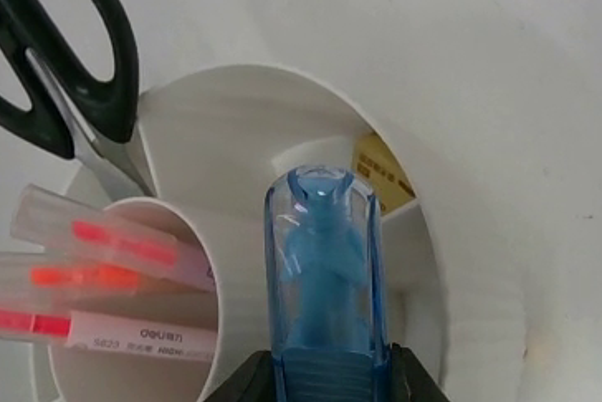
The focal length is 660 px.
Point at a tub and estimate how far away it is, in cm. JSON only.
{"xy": [480, 308], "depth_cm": 16.6}
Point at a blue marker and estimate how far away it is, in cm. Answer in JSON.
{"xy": [328, 325], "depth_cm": 12.6}
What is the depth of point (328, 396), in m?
0.13
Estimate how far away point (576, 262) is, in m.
0.22
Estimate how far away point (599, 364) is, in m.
0.22
